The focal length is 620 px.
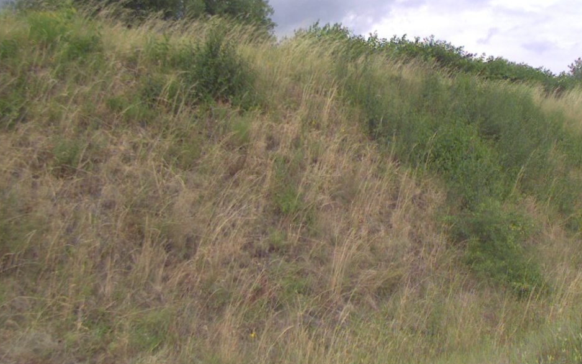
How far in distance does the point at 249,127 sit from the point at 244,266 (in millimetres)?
2549

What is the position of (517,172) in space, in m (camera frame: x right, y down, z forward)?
(4.54, -0.17, 11.90)

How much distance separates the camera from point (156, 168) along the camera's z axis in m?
7.88

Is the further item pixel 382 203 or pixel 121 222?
pixel 382 203

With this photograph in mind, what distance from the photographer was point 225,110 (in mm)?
9647

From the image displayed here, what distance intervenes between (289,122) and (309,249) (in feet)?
9.00

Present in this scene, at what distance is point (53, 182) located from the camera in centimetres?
693

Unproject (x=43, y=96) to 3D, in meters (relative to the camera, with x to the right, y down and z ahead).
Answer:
(-3.10, -1.04, 8.20)

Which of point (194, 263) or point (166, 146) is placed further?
point (166, 146)

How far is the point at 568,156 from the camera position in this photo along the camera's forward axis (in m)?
13.6

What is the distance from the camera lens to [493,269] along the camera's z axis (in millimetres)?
8545

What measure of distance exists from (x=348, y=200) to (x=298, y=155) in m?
1.02

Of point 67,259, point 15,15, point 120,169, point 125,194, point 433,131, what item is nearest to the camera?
point 67,259

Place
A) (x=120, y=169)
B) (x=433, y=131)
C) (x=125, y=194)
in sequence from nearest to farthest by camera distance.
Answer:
(x=125, y=194), (x=120, y=169), (x=433, y=131)

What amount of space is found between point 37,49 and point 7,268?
4.30 m

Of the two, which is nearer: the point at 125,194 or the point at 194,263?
the point at 194,263

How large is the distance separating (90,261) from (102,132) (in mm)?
2414

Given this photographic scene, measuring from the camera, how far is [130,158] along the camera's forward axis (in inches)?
310

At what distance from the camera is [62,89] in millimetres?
8367

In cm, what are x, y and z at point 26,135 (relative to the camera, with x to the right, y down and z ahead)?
(-298, -51, 742)

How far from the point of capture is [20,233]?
607 centimetres

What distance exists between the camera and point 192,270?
657 centimetres

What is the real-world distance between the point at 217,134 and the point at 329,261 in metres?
2.64
